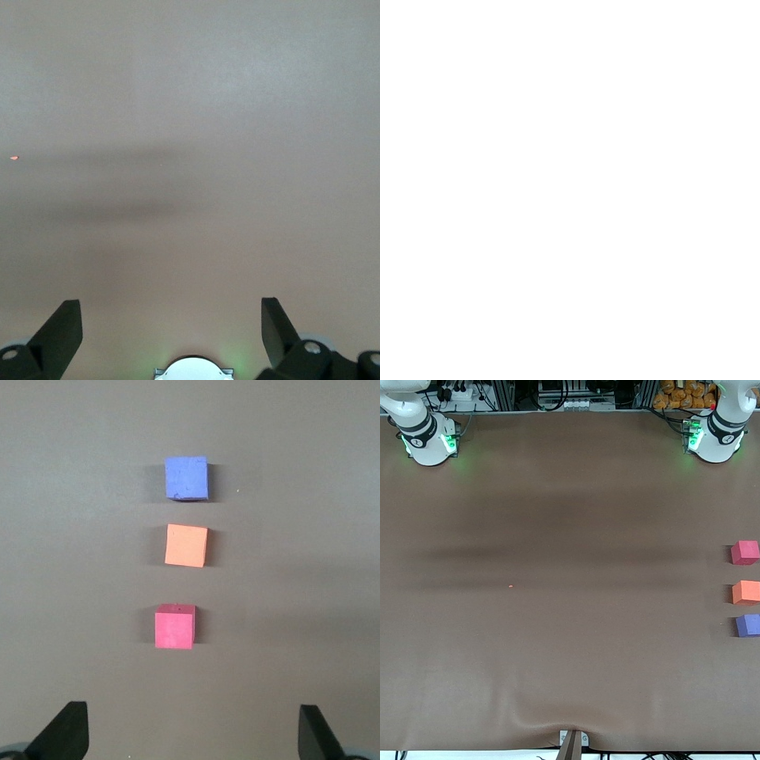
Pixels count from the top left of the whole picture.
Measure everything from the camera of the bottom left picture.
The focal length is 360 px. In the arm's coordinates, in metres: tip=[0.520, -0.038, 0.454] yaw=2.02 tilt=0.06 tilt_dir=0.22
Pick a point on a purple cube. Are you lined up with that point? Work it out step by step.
Purple cube: pixel (186, 478)
Going straight down, the gripper lands at: (214, 586)
Offset right in the image ≈ -0.036 m
Offset up in the image ≈ 0.173 m
Image right, in the arm's axes = (cos(yaw), sin(yaw)) = (cos(2.02), sin(2.02)) = (-0.434, 0.901)
Image up, in the arm's axes = (-sin(yaw), cos(yaw)) = (-0.901, -0.434)
Move = offset right · image right + offset up · image up = -0.036 · (-0.434, 0.901) + 0.173 · (-0.901, -0.434) = (-0.140, -0.108) m
Goal = tip + move = (0.520, -0.038) + (-0.140, -0.108) = (0.380, -0.146) m
Length of the move = √((-0.140)² + (-0.108)²) = 0.177 m
Lined up (within 0.02 m)? 0.177 ≥ 0.02, so no
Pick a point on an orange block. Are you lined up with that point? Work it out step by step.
Orange block: pixel (186, 544)
Going straight down, the gripper lands at: (214, 586)
Offset right in the image ≈ -0.039 m
Offset up in the image ≈ 0.074 m
Image right, in the arm's axes = (cos(yaw), sin(yaw)) = (cos(2.02), sin(2.02)) = (-0.434, 0.901)
Image up, in the arm's axes = (-sin(yaw), cos(yaw)) = (-0.901, -0.434)
Move = offset right · image right + offset up · image up = -0.039 · (-0.434, 0.901) + 0.074 · (-0.901, -0.434) = (-0.050, -0.067) m
Goal = tip + move = (0.520, -0.038) + (-0.050, -0.067) = (0.470, -0.105) m
Length of the move = √((-0.050)² + (-0.067)²) = 0.084 m
Lined up (within 0.02 m)? 0.084 ≥ 0.02, so no
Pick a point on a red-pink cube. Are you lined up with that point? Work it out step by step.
Red-pink cube: pixel (174, 627)
Going straight down, the gripper lands at: (214, 586)
Offset right in the image ≈ -0.064 m
Offset up in the image ≈ -0.057 m
Image right, in the arm's axes = (cos(yaw), sin(yaw)) = (cos(2.02), sin(2.02)) = (-0.434, 0.901)
Image up, in the arm's axes = (-sin(yaw), cos(yaw)) = (-0.901, -0.434)
Move = offset right · image right + offset up · image up = -0.064 · (-0.434, 0.901) + (-0.057) · (-0.901, -0.434) = (0.079, -0.033) m
Goal = tip + move = (0.520, -0.038) + (0.079, -0.033) = (0.599, -0.071) m
Length of the move = √(0.079² + (-0.033)²) = 0.086 m
Lined up (within 0.02 m)? 0.086 ≥ 0.02, so no
